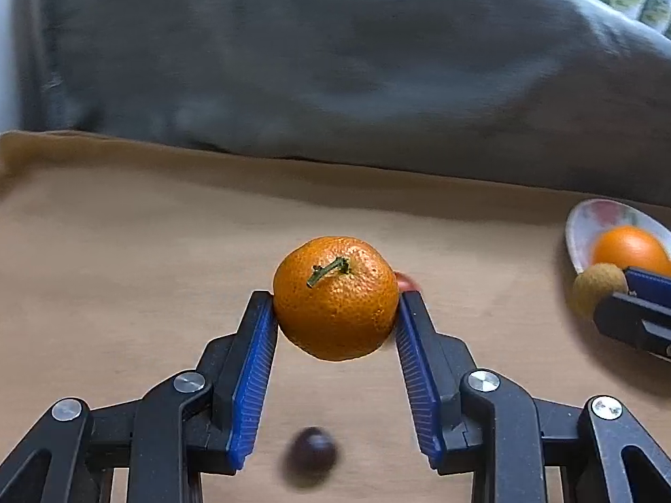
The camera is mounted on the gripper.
Sharing only one half of the picture, right or left, which half would mostly leave out the flowered plate near (591, 217)?
Left.
Which half, top or bottom, does the flowered plate near (591, 217) occupy after the frame is given a three-quarter turn clockwise?
Top.
